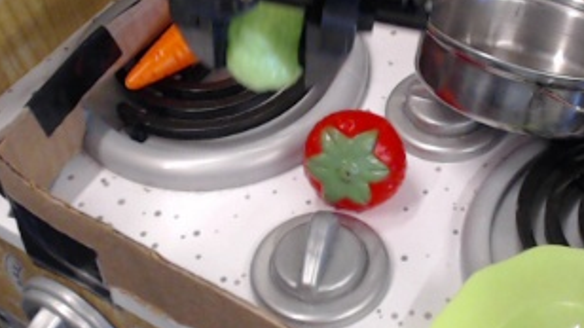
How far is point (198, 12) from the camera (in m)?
0.347
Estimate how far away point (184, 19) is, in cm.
35.3
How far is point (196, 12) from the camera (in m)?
0.347
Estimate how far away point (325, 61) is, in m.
0.366
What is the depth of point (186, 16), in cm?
35.0
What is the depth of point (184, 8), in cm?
34.6
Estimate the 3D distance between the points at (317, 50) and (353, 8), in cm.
2.3
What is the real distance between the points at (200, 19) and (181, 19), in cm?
0.7
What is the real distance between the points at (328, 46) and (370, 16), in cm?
1.6
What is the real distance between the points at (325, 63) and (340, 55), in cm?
1.0
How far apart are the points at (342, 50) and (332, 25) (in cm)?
1.6
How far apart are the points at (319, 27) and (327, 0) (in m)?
0.009
